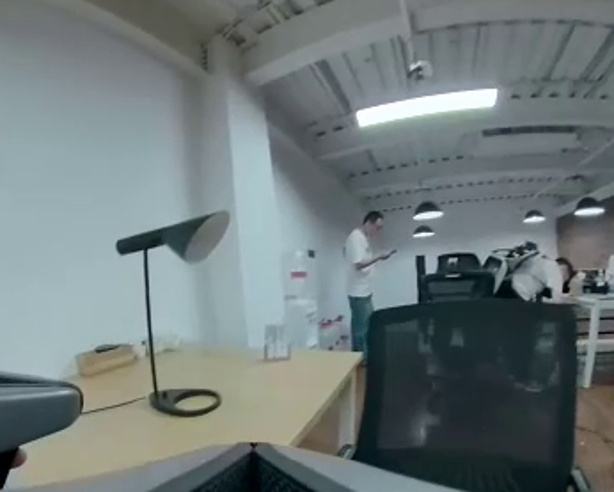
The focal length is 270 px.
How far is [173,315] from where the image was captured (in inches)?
52.98

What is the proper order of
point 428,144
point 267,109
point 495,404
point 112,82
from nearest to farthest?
point 495,404 → point 112,82 → point 267,109 → point 428,144

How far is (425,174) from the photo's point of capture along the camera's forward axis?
4685 millimetres

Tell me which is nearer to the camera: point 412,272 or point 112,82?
point 112,82

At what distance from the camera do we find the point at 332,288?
3.829 m

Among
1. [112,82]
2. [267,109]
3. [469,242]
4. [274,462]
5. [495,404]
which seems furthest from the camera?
[469,242]

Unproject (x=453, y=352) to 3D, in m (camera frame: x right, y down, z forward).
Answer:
(0.343, 0.225, 0.554)

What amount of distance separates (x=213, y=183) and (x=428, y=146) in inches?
143.12

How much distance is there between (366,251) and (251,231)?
1587 mm

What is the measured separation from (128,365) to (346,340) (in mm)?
3032

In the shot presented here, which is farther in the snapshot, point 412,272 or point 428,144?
point 412,272

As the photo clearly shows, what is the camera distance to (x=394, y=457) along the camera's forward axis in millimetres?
481

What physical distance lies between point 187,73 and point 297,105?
4.924 feet

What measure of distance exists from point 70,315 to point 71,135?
83.6 cm

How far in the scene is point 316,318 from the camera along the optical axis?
242.0 centimetres

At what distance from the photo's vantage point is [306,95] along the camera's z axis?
2834 mm

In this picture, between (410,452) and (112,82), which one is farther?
(112,82)

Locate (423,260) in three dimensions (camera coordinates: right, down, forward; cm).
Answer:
(185.4, 17.7, 423.3)

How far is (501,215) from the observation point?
180.23 inches

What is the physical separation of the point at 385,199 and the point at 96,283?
16.861 ft

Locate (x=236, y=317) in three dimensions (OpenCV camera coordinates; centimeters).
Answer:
(-43.2, 43.3, 157.3)

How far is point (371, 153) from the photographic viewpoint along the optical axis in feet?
14.272

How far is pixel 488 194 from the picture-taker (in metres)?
4.722
